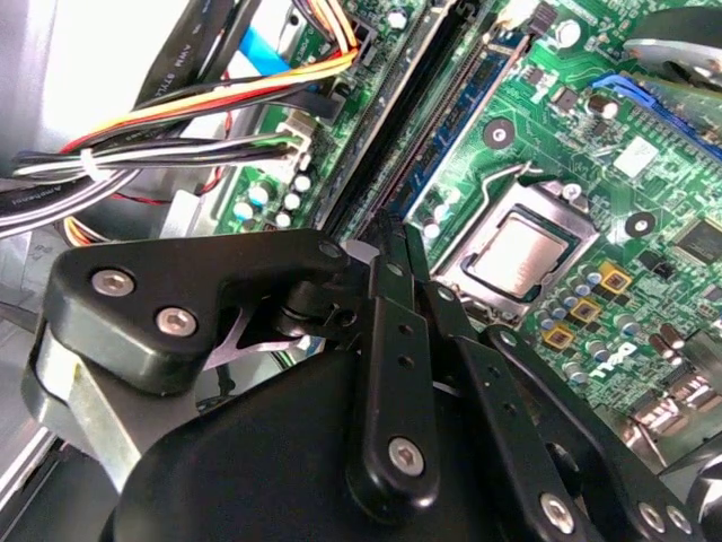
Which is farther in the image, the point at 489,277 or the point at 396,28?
the point at 489,277

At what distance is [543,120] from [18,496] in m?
0.238

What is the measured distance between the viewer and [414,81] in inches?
6.06

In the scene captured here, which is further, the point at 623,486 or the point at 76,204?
the point at 76,204

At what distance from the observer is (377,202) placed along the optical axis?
0.182 metres

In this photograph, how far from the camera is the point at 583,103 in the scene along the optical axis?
6.39 inches

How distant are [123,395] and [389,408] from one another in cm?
4.2

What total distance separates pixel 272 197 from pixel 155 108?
66 millimetres

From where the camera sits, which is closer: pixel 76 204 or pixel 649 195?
pixel 76 204

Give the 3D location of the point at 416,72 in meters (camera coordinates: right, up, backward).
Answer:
(0.020, 0.066, -0.152)

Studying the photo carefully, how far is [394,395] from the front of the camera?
0.247 feet

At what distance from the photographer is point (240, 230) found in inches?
7.64

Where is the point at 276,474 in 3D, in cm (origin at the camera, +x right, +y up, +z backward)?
(-1.1, -2.9, -6.1)

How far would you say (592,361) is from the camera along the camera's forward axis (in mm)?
225

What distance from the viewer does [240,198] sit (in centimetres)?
18.2

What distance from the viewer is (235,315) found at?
0.100 metres

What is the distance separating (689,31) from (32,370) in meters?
0.161

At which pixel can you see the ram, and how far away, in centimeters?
(480, 84), 15.6 centimeters
